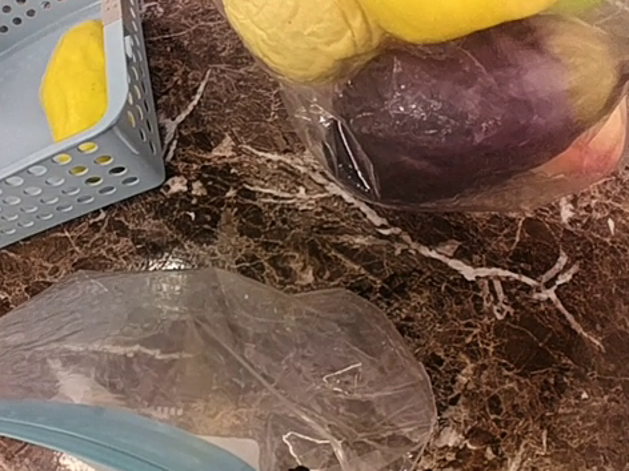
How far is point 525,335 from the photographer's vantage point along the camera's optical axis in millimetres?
215

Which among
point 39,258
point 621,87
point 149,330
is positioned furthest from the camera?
point 39,258

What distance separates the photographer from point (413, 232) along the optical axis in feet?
0.77

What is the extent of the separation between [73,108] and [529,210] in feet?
0.83

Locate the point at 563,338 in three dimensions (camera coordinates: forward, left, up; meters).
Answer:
(0.212, -0.131, -0.052)

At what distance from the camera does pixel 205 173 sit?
0.26 meters

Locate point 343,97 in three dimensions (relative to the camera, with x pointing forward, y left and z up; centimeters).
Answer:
(17.2, -1.2, 5.3)

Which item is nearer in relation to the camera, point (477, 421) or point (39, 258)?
point (477, 421)

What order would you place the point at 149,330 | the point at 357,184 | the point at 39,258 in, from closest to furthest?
1. the point at 357,184
2. the point at 149,330
3. the point at 39,258

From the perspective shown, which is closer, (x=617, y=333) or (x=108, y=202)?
(x=617, y=333)

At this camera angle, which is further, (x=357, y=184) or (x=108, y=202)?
(x=108, y=202)

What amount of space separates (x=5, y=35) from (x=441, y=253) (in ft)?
1.22

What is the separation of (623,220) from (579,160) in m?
0.10

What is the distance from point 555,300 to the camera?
218 millimetres

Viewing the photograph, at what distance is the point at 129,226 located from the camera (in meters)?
0.25

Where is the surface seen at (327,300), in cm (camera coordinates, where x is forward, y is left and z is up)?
(22.9, -0.6, -3.2)

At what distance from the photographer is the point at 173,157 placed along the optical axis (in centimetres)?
26.1

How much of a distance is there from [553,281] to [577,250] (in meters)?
0.02

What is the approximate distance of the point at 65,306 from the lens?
0.24 m

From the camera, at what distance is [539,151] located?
5.89 inches

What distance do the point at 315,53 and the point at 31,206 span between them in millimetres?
167

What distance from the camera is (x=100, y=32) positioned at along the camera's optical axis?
9.29 inches
